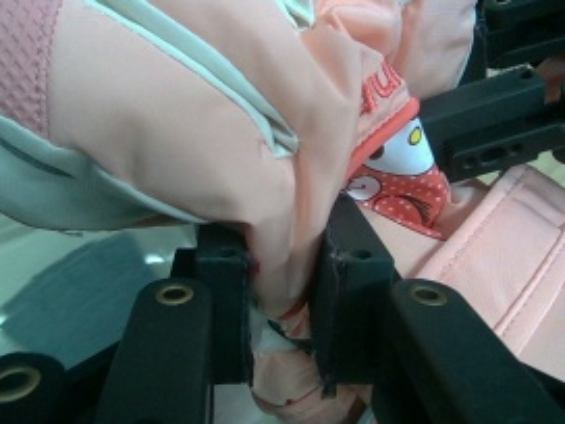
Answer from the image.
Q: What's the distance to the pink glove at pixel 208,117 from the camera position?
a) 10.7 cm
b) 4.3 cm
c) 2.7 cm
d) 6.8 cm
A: d
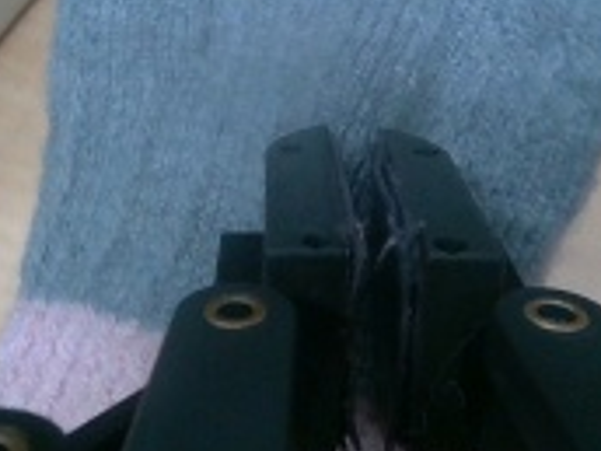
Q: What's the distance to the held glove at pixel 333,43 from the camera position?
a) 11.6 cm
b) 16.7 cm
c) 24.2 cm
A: a
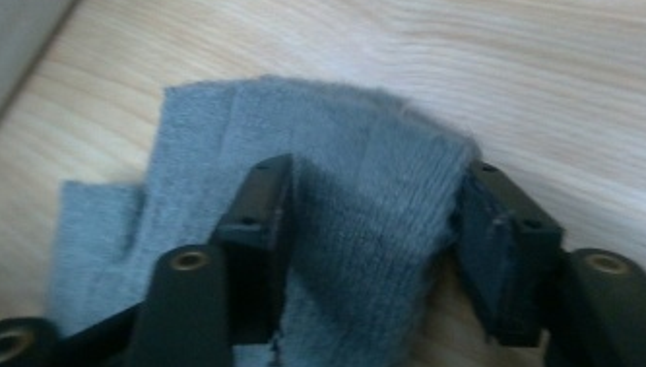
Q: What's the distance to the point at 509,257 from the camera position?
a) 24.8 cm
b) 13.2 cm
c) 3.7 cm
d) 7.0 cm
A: d
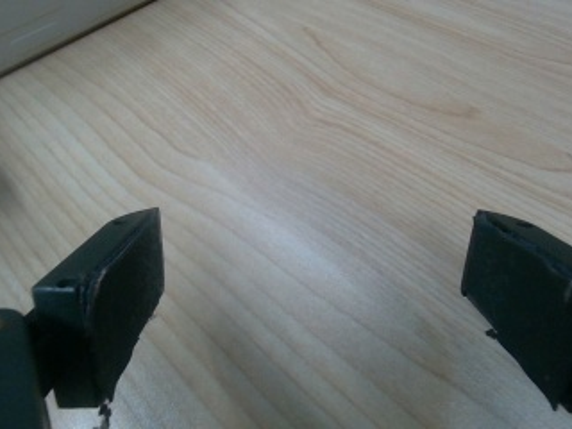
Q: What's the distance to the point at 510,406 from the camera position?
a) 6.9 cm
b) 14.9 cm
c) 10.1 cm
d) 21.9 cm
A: c
